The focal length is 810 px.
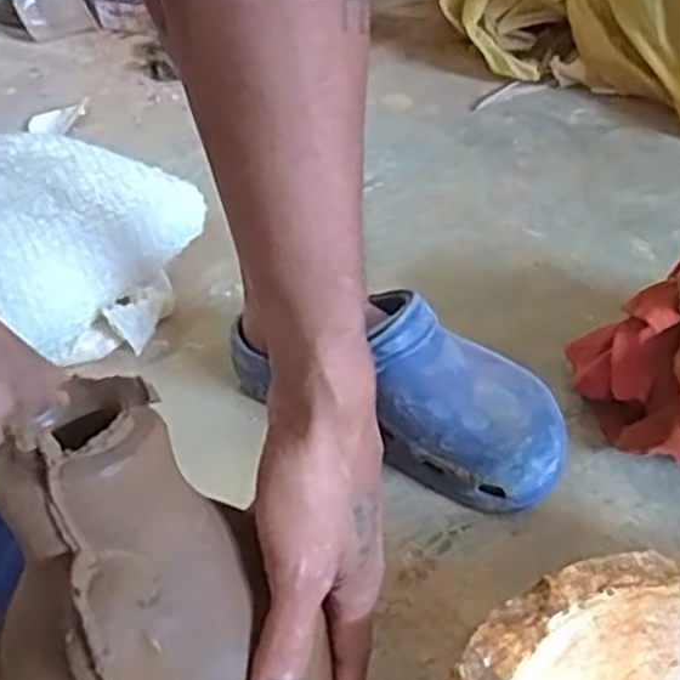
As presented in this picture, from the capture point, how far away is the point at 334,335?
33.3 centimetres

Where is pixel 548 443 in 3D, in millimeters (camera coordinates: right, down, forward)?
(136, 68, 508)

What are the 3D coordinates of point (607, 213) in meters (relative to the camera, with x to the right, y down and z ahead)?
(0.271, -0.126, 0.798)

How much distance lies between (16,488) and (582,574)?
9.66 inches

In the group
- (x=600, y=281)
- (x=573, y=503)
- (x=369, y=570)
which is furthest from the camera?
(x=600, y=281)

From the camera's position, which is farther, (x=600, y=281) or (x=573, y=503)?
(x=600, y=281)

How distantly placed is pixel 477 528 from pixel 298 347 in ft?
0.806

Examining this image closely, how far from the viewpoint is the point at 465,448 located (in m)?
0.514

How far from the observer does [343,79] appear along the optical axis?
31.4cm

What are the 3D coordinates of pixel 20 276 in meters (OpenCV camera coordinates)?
(-0.237, -0.045, 0.676)

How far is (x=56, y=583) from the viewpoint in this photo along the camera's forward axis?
315 mm

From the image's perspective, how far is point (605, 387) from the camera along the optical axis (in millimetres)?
567

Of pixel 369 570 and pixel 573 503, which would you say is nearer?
pixel 369 570

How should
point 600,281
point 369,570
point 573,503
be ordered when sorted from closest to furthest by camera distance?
point 369,570, point 573,503, point 600,281

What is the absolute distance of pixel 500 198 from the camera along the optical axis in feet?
2.866

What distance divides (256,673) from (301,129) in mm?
217

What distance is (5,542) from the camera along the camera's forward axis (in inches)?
20.09

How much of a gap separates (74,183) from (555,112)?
0.571 metres

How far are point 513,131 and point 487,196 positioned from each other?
138 mm

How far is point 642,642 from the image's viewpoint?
0.382 metres

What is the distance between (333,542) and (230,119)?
170 mm

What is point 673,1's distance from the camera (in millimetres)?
909
